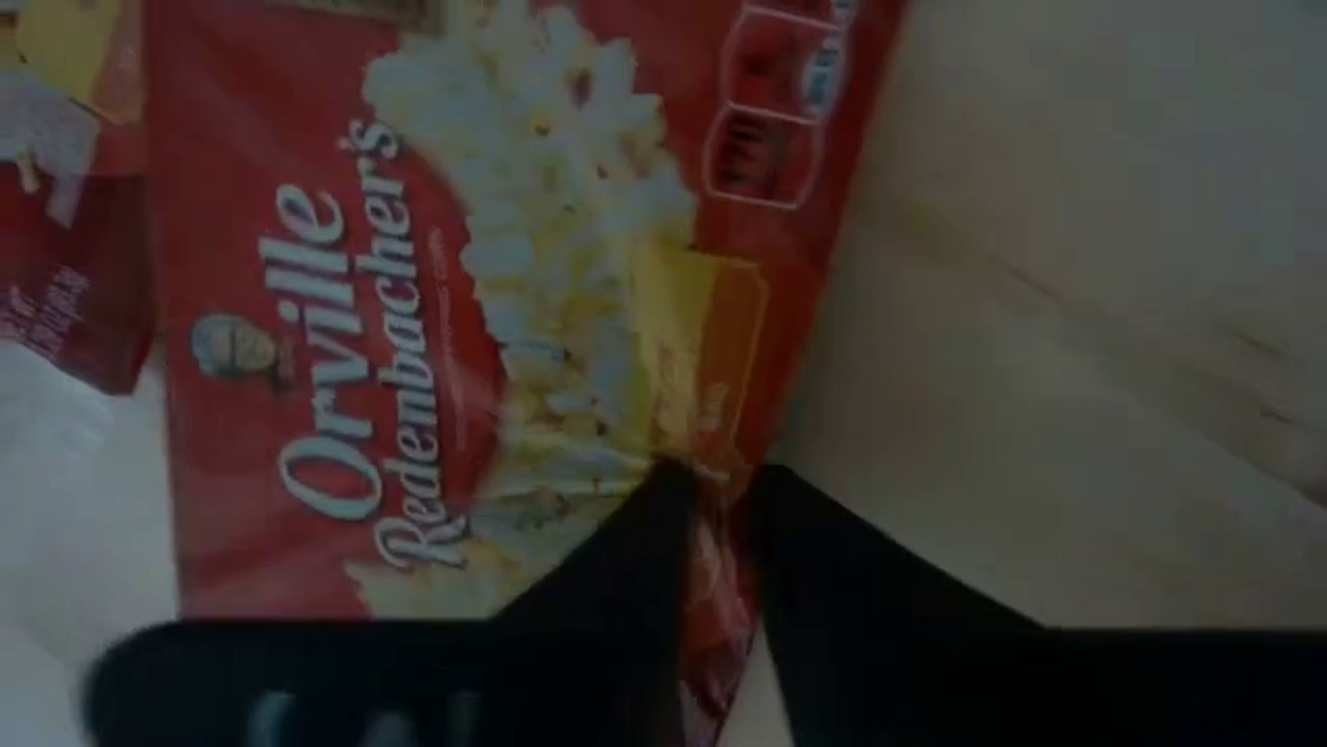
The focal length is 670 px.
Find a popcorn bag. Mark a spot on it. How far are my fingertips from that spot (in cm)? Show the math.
Where the fingertips would meet: pixel (730, 498), depth: about 11.0 cm
Popcorn bag: pixel (500, 196), depth: about 9.5 cm
Forward = object depth - fingertip depth = 9.5 - 11.0 = -1.5 cm
Right of the fingertips: about -3.4 cm
Down from the fingertips: about -4.5 cm
Total distance = sqrt(forward^2 + right^2 + down^2) = sqrt((-1.5)^2 + (-3.4)^2 + (-4.5)^2) = 5.8 cm
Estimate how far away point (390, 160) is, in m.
0.095
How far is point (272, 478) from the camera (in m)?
0.110
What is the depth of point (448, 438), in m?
0.106
